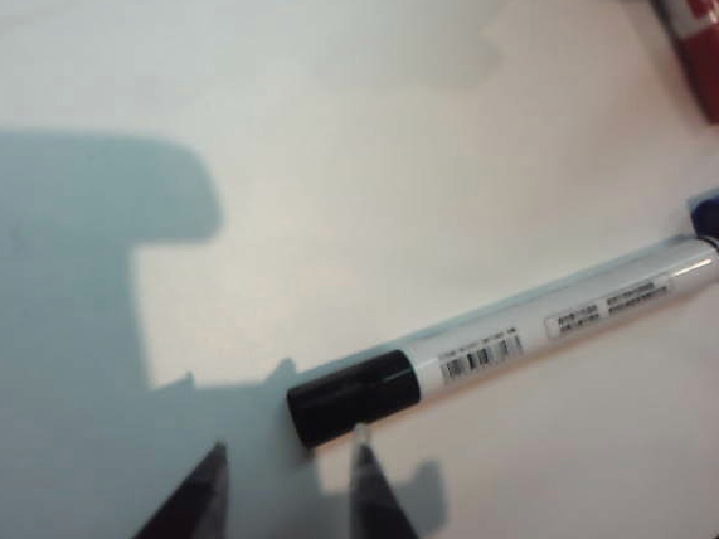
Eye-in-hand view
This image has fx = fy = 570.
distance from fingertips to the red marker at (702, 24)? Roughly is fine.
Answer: 7 in.
